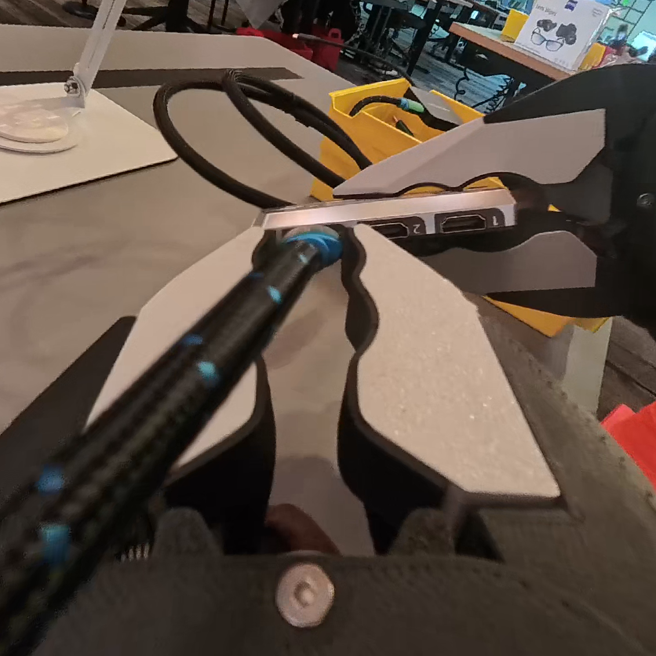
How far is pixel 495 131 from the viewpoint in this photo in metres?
0.169

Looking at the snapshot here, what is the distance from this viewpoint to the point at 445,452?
0.233 feet

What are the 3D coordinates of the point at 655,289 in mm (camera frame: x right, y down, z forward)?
(126, -18, 185)

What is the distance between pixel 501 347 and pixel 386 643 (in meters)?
0.054

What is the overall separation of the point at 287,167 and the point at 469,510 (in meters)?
0.479

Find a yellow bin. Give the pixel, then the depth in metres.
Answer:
(371, 124), 0.385 metres

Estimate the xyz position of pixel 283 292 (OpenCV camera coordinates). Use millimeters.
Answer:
(-9, -8, 91)

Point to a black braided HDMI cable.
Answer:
(172, 407)

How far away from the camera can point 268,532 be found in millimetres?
225

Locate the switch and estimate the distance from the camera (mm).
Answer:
(389, 214), 158 mm

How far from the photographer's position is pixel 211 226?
371 millimetres

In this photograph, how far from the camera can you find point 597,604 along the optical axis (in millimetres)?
57

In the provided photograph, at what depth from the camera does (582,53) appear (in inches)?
64.25

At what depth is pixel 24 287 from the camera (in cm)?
26.6

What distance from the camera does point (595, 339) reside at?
452 millimetres
